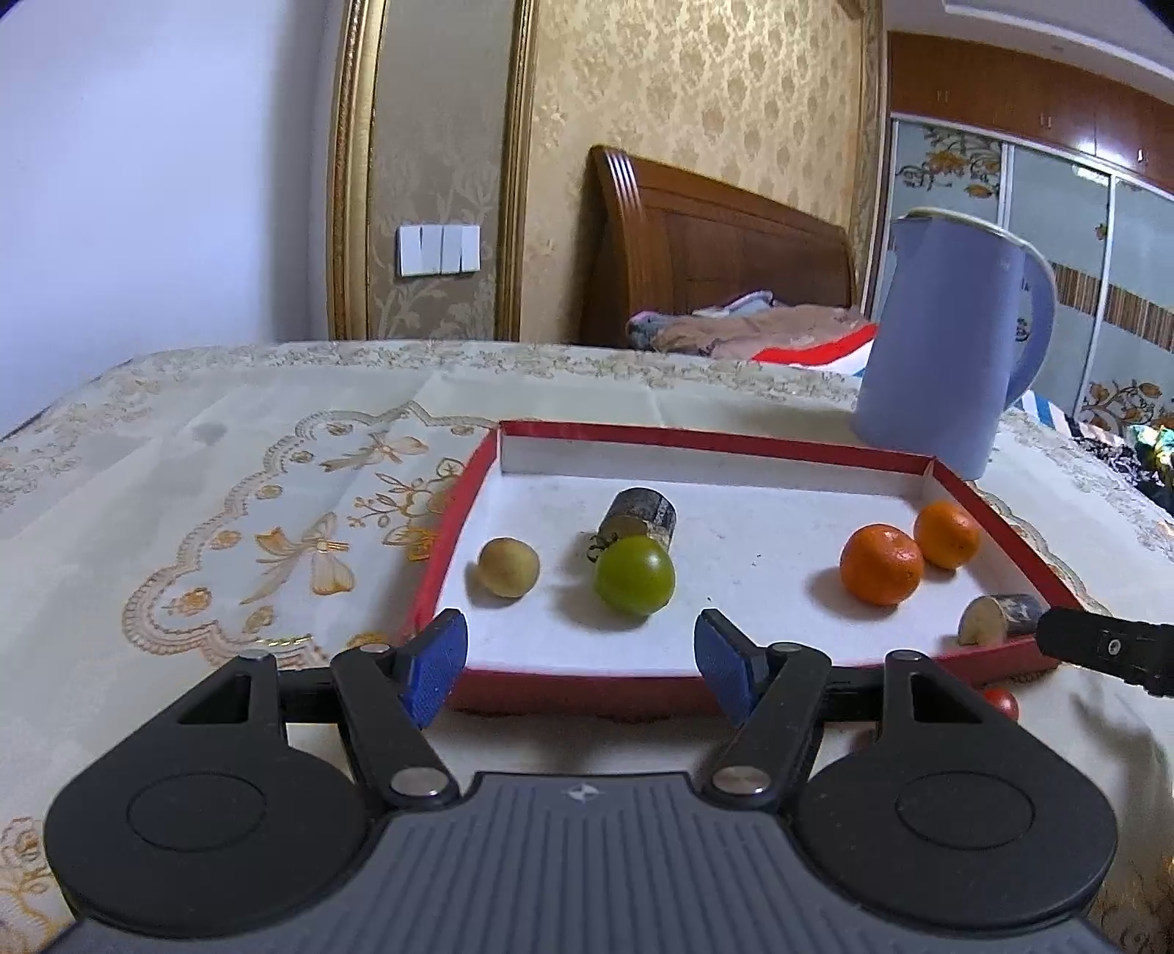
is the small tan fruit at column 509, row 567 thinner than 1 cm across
No.
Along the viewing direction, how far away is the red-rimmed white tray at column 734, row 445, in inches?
From the viewpoint of this photo, the red-rimmed white tray at column 734, row 445 is 13.5 in away.
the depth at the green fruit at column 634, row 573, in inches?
The green fruit at column 634, row 573 is at a depth of 8.8 in.
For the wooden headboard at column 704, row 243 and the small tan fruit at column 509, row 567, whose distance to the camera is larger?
Of the two, the wooden headboard at column 704, row 243 and the small tan fruit at column 509, row 567, the farther is the wooden headboard.
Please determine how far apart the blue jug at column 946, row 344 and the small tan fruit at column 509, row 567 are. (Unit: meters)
The Euclidean distance from the blue jug at column 946, row 344 to the small tan fruit at column 509, row 567 measures 0.409 m.
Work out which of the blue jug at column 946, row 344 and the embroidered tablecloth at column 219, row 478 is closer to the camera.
Looking at the blue jug at column 946, row 344 and the embroidered tablecloth at column 219, row 478, what sits nearer the lens is the embroidered tablecloth.
